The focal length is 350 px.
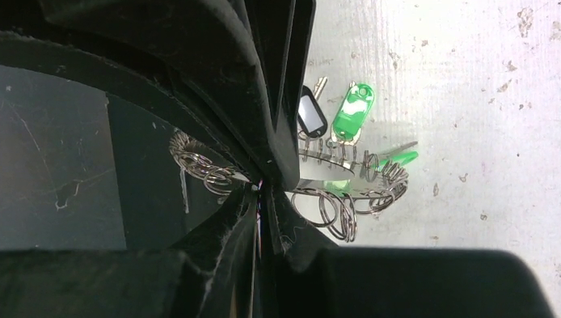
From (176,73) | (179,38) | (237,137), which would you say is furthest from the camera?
(237,137)

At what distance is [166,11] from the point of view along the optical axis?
5.2 cm

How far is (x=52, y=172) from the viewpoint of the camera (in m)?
0.349

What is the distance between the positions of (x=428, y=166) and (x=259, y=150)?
0.226 metres

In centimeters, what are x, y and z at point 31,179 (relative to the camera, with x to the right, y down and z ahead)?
(-26.0, 2.1, 35.4)

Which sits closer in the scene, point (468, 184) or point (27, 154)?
point (468, 184)

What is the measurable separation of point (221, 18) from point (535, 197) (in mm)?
325

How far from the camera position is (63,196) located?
0.352 metres

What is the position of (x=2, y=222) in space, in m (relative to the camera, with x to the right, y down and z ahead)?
(-0.304, 0.070, 0.368)

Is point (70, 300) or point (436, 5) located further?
point (436, 5)

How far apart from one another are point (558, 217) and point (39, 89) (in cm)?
48.4

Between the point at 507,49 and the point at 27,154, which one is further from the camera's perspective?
the point at 27,154

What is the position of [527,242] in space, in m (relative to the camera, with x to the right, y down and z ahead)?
(0.205, 0.069, 0.301)

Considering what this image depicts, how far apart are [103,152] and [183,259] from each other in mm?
347

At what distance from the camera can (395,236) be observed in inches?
12.37

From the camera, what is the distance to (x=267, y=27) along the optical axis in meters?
0.112

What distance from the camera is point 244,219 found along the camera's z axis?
9.8cm

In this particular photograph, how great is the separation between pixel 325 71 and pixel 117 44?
0.797 feet

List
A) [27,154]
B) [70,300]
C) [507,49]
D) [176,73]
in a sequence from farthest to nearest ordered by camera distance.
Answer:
[27,154] → [507,49] → [176,73] → [70,300]

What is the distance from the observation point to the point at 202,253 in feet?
0.230

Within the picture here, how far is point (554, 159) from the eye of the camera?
0.944 ft

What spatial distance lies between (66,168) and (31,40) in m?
0.338

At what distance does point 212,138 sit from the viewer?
4.45 inches
